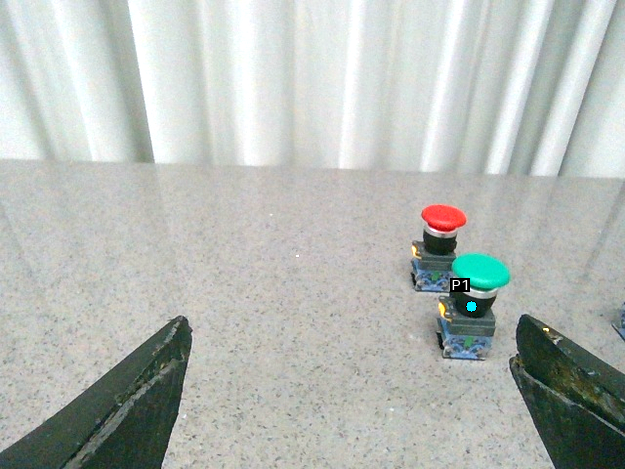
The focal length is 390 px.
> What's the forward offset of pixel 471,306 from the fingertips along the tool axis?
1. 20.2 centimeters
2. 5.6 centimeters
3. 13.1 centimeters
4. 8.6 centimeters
3. 13.1 centimeters
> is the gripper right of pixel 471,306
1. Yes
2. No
2. No
